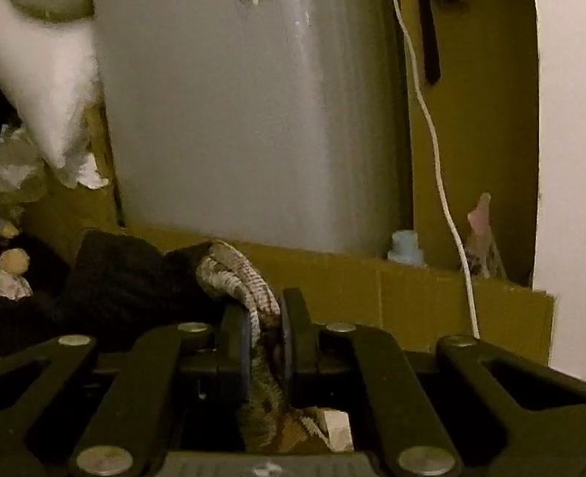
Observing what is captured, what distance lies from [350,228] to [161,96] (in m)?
0.383

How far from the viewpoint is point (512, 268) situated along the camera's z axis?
3.052ft

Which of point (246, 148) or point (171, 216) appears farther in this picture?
point (171, 216)

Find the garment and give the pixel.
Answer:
[237,269]

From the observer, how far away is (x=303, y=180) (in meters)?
0.811

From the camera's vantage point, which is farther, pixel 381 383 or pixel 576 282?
pixel 576 282

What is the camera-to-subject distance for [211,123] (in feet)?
2.767

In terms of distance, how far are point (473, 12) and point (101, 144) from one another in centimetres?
71.5

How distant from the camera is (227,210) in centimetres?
88.9

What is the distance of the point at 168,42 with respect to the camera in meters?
0.826

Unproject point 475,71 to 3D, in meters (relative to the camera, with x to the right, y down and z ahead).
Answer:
(0.309, -0.270, 0.848)

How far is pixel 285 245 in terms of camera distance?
0.859 meters

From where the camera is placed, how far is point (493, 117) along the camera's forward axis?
86.7 cm

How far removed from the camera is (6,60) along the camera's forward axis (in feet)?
2.997

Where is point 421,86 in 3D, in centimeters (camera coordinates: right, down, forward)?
(22.1, -25.4, 89.0)

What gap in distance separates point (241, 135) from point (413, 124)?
31.3 centimetres

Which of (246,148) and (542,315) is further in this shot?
(246,148)

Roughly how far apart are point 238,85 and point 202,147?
127 mm
